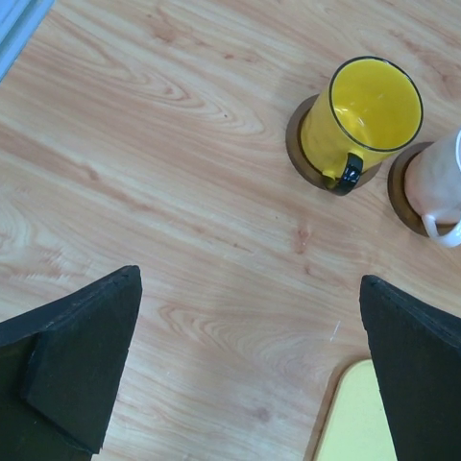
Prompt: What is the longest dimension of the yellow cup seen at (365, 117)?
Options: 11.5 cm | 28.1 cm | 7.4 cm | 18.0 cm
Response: 11.5 cm

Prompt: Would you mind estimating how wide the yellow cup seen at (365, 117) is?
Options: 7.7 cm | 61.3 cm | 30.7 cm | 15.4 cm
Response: 7.7 cm

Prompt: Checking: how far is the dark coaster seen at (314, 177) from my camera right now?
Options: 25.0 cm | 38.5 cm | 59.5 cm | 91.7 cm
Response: 38.5 cm

